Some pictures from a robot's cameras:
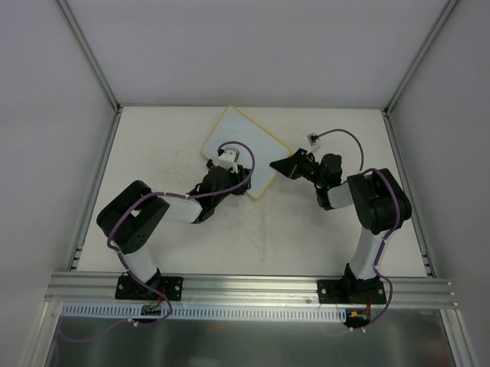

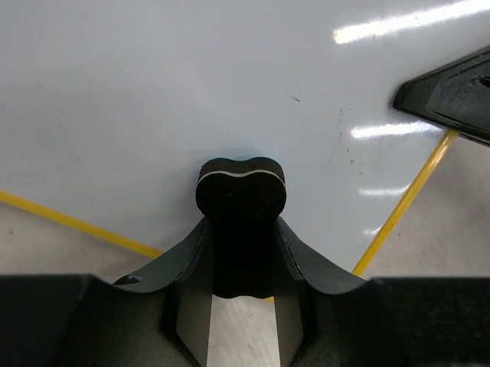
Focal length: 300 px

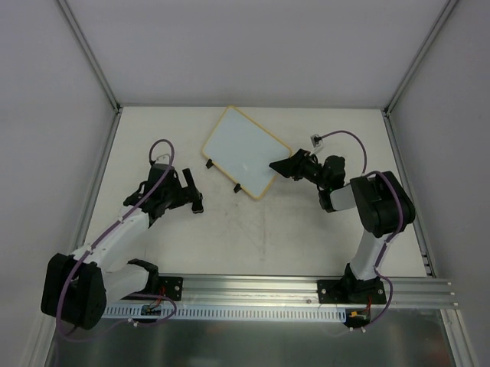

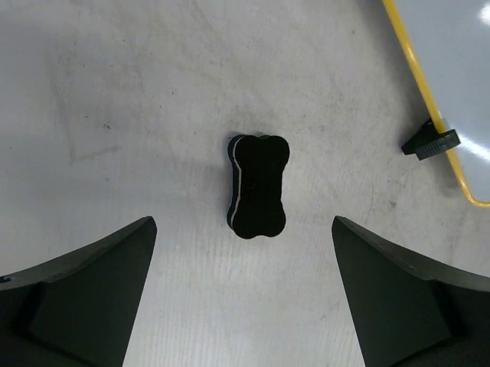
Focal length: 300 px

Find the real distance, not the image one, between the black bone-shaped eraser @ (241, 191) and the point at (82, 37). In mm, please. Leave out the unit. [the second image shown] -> 96
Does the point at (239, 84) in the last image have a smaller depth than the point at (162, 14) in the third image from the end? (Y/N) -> N.
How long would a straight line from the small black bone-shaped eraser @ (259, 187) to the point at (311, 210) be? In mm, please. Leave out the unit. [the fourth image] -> 59
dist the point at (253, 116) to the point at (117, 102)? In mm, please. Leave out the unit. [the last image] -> 88
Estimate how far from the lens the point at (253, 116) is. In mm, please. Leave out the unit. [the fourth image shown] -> 209
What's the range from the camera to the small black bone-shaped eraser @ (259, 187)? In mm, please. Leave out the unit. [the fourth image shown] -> 202
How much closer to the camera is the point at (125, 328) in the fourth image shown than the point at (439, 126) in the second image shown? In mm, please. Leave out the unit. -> 32
